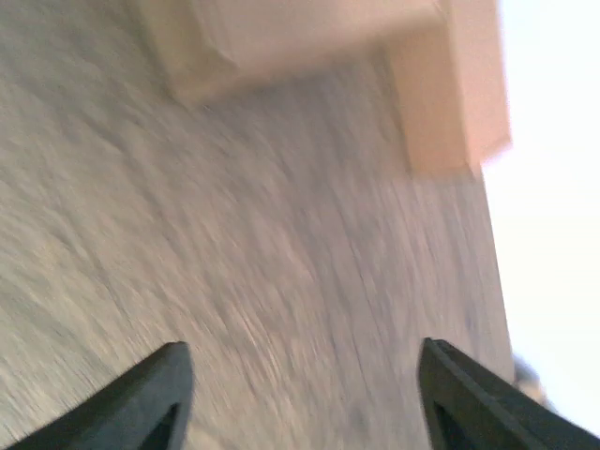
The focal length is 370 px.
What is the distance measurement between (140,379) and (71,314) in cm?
11.5

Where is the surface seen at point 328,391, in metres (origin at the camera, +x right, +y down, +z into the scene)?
(0.018, 0.121, 0.271)

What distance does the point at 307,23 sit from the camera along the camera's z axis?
169 mm

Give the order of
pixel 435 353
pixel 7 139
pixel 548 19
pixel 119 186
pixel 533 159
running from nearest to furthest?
pixel 435 353 < pixel 7 139 < pixel 119 186 < pixel 548 19 < pixel 533 159

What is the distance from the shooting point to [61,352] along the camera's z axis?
159 millimetres

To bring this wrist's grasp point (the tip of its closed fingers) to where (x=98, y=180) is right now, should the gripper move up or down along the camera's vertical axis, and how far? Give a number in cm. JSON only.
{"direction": "up", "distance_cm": 5.6}

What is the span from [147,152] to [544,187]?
412mm

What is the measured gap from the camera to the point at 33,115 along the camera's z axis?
0.482 feet

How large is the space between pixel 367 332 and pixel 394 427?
10.9 centimetres

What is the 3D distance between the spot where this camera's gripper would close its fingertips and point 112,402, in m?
0.047

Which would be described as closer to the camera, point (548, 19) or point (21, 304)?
point (21, 304)

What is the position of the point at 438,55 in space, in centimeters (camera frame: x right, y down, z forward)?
(9.7, -12.5, 26.4)

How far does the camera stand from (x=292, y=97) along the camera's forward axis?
9.16 inches

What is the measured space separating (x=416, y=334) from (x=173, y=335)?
237 mm

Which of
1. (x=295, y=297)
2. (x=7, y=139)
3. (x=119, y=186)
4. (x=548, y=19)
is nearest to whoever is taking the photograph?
(x=7, y=139)

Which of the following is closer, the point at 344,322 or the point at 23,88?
the point at 23,88

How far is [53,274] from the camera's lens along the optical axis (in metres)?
0.155

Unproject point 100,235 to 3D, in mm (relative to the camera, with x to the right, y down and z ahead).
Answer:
(-92, 3, 166)

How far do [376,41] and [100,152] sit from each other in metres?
0.185

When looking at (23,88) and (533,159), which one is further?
(533,159)

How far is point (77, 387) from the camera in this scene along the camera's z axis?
0.163 metres

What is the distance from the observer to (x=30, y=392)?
0.152 meters

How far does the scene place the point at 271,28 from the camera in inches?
6.17

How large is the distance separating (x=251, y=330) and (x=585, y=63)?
1.222 feet

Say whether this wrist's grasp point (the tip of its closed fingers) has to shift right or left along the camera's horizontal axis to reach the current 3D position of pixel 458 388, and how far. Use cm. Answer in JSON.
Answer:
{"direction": "right", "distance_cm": 3.0}

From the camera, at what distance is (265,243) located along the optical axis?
226 millimetres

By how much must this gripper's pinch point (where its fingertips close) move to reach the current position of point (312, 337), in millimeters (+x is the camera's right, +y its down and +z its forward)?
(6, 42, 162)
